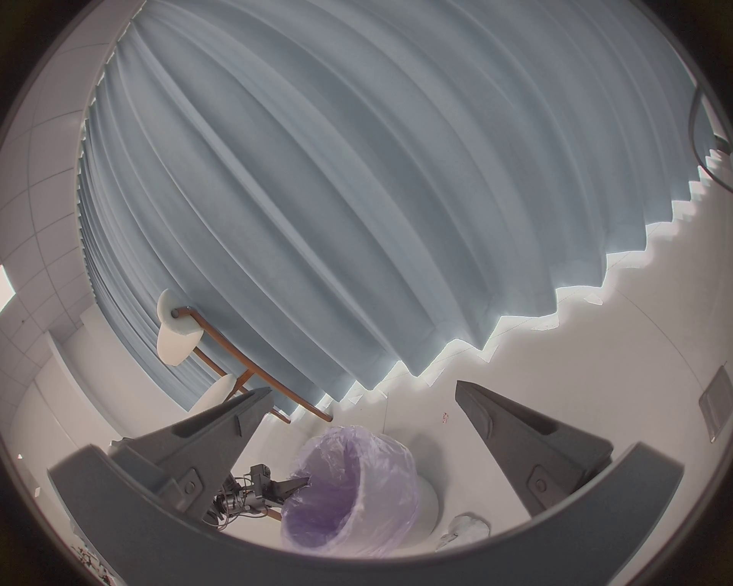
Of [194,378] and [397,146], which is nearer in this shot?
[397,146]

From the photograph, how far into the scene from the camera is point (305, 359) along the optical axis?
0.75 m

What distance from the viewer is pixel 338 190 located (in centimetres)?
47.1

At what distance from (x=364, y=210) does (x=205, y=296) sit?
0.74 metres

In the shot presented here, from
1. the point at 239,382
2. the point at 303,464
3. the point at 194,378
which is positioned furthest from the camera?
the point at 194,378

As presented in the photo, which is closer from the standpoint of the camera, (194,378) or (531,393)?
(531,393)

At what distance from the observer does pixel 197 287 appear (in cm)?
67.4

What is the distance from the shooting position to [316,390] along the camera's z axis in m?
0.88

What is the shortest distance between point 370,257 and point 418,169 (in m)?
0.25

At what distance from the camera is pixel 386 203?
1.337ft

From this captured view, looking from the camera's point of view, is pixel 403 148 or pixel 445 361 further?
pixel 445 361

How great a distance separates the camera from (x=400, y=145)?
0.38 meters

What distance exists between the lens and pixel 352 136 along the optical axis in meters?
0.34

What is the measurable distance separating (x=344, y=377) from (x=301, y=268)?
506 millimetres

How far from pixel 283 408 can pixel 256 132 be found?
120.4 cm

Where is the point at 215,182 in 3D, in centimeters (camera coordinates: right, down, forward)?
(-46.8, -34.6, 47.0)

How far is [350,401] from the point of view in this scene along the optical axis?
2.648 ft

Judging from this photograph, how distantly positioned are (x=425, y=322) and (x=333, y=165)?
525mm

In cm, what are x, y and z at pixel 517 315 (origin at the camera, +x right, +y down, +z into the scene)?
(46.6, 6.8, 51.9)

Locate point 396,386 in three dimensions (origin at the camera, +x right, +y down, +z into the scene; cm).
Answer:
(11.6, 35.6, 71.2)

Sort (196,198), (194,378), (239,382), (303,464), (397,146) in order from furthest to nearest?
1. (194,378)
2. (239,382)
3. (196,198)
4. (397,146)
5. (303,464)

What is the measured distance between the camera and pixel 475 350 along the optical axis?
0.60m

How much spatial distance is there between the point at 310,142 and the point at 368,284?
1.312 ft
